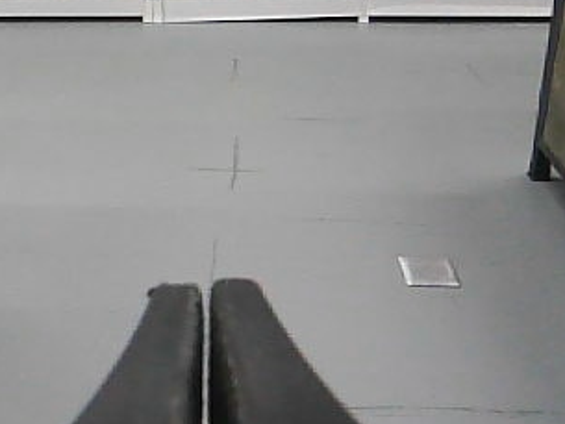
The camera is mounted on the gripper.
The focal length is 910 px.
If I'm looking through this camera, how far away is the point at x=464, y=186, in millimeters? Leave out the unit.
2470
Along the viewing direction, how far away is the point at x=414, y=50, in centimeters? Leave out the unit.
357.0
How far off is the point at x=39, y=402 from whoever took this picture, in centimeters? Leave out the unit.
162.1
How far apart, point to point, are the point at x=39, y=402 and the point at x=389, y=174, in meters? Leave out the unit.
1.227
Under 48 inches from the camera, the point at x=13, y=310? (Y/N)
N.
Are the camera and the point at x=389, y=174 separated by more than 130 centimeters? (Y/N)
Y.
